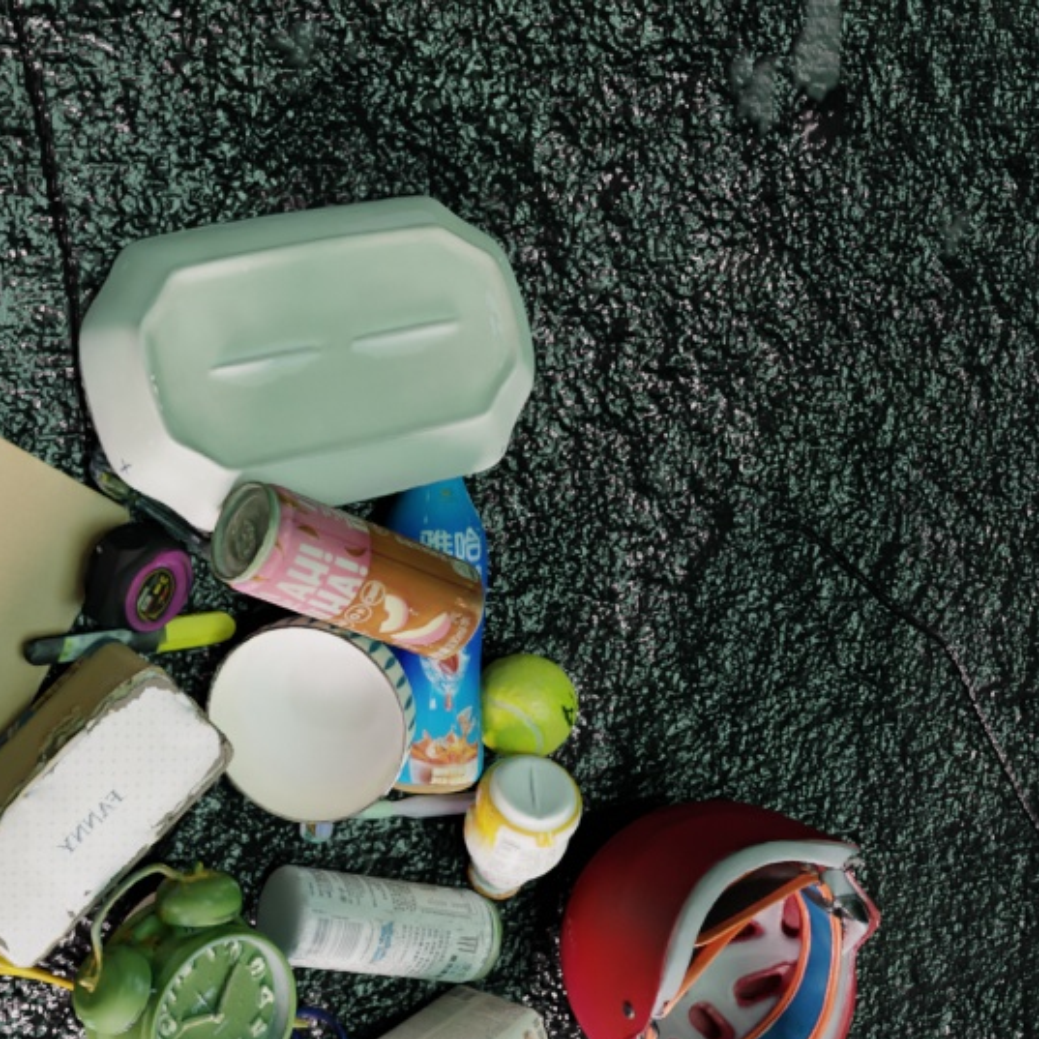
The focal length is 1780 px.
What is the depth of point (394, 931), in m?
1.041
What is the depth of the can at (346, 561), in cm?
93.7
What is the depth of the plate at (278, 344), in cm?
95.0
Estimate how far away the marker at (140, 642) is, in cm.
96.8
